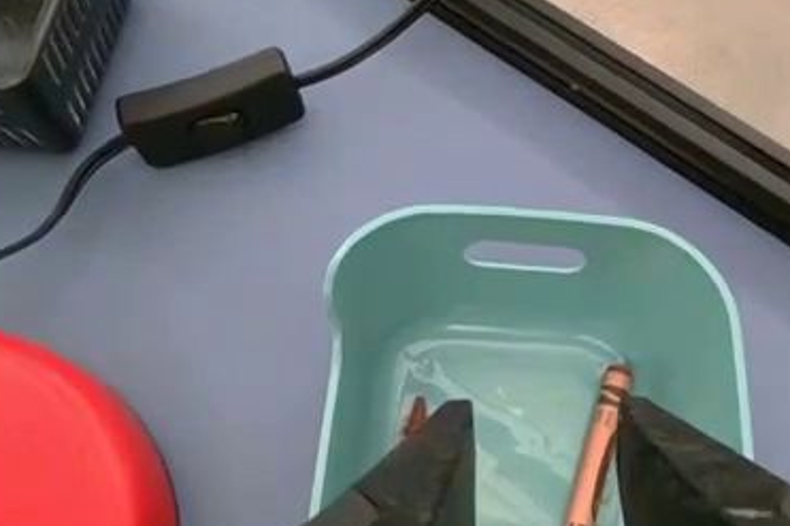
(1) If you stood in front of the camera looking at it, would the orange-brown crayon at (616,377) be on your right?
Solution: no
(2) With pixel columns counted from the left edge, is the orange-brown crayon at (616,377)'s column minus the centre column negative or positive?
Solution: positive
